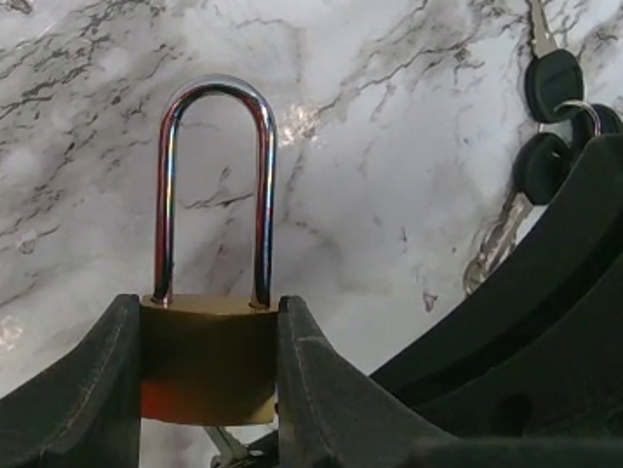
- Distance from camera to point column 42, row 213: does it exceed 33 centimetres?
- no
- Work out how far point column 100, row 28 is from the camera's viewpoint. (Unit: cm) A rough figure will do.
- 20 centimetres
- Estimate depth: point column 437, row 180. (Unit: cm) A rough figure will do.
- 27 centimetres
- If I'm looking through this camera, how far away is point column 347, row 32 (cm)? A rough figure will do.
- 24 centimetres
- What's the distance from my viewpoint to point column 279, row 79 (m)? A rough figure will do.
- 0.23 metres
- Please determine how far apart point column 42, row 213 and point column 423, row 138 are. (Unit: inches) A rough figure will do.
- 6 inches
